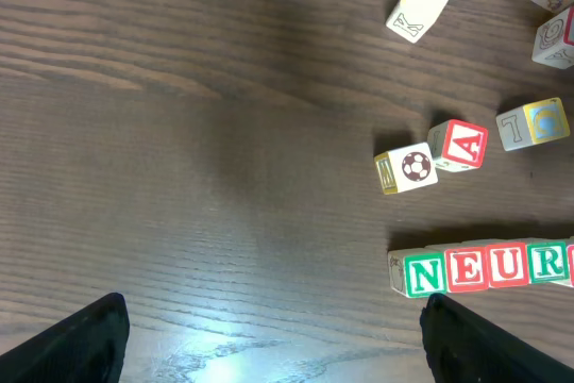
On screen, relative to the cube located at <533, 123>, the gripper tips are lower.
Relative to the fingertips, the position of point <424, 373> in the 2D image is lower.
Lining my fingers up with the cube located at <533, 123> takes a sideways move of 0.190m right.
